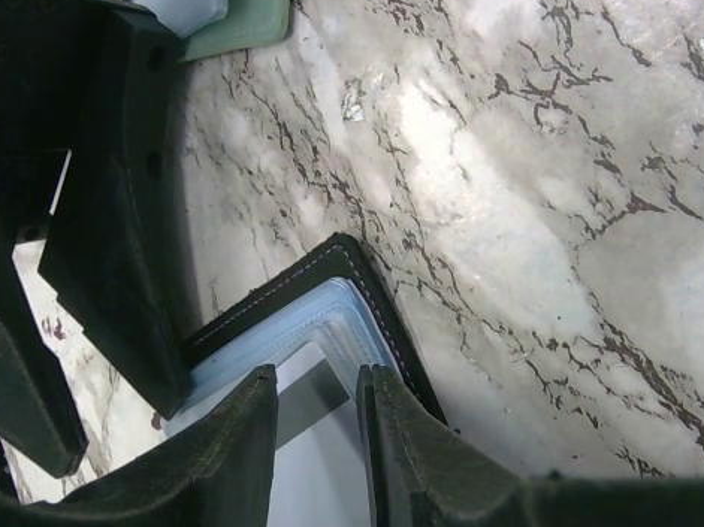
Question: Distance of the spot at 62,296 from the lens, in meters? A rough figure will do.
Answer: 0.21

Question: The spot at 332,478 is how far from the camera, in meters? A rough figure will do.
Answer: 0.16

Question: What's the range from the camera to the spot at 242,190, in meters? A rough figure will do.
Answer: 0.19

